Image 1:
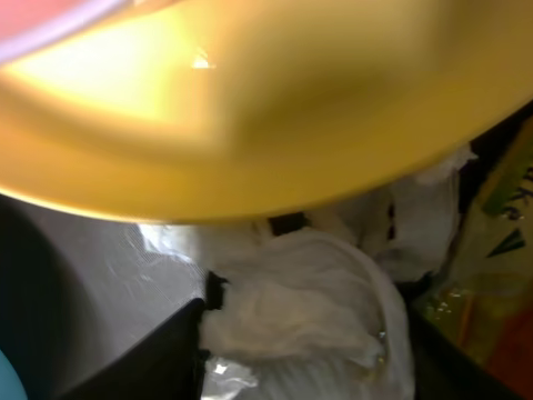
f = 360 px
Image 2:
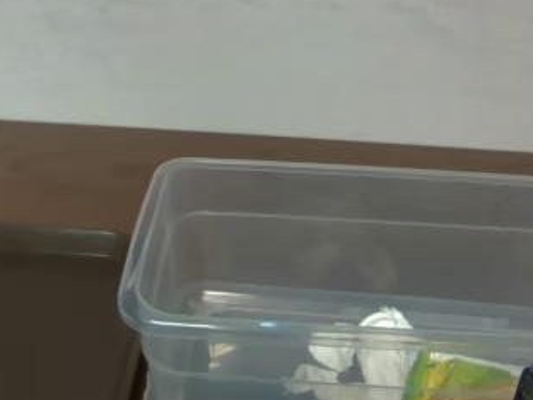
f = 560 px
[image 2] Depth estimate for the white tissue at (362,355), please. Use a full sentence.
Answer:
The estimated depth of the white tissue at (362,355) from the camera is 23.4 cm.
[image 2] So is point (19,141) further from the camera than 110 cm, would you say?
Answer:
nope
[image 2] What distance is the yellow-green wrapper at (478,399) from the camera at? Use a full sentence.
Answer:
Measured from the camera, the yellow-green wrapper at (478,399) is 25.9 cm away.
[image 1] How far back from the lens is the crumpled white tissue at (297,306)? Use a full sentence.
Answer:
The camera is separated from the crumpled white tissue at (297,306) by 7.5 cm.
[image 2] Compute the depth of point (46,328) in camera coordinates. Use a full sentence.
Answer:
In camera coordinates, point (46,328) has a depth of 33.1 cm.
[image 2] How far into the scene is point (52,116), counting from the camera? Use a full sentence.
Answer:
The photo places point (52,116) at a depth of 61.9 cm.
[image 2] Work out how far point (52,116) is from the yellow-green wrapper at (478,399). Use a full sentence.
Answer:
distance from point (52,116) to the yellow-green wrapper at (478,399) is roughly 53.0 cm
